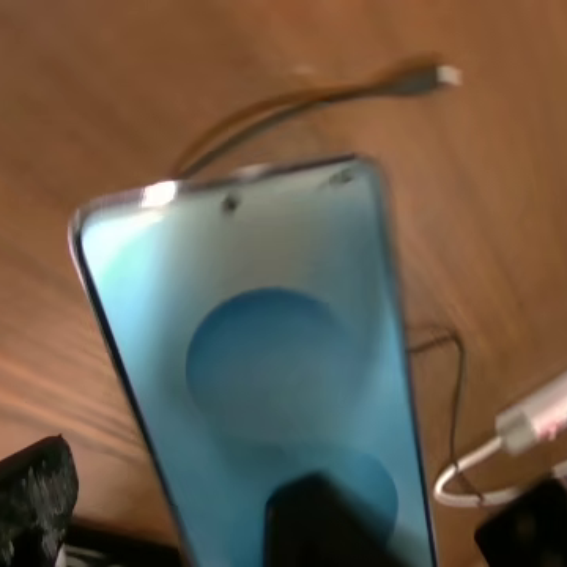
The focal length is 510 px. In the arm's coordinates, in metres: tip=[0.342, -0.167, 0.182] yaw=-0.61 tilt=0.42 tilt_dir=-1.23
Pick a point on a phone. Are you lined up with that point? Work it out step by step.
Phone: pixel (237, 268)
Going straight down, the gripper lands at: (274, 334)
Gap right in the image ≈ -0.006 m
Gap up in the image ≈ 0.015 m
Image right, in the arm's axes = (cos(yaw), sin(yaw)) = (cos(-0.61), sin(-0.61)) = (0.820, -0.573)
Image up, in the arm's axes = (-sin(yaw), cos(yaw)) = (0.573, 0.820)
Move = gap right × image right + gap up × image up = -0.006 × (0.820, -0.573) + 0.015 × (0.573, 0.820) = (0.004, 0.016) m
New position = tip + move = (0.342, -0.167) + (0.004, 0.016) = (0.346, -0.151) m
Length of the move = √(0.004² + 0.016²) = 0.016 m
Lined up (within 0.02 m)? 0.016 < 0.02, so yes
